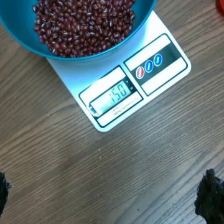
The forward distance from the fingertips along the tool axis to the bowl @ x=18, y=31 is 0.157 m.
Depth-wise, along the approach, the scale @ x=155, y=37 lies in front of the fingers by 0.210 m.
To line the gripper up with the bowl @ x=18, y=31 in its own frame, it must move 0.056 m up.
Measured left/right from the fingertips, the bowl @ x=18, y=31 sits 0.092 m left.
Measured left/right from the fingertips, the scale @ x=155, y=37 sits 0.065 m right.
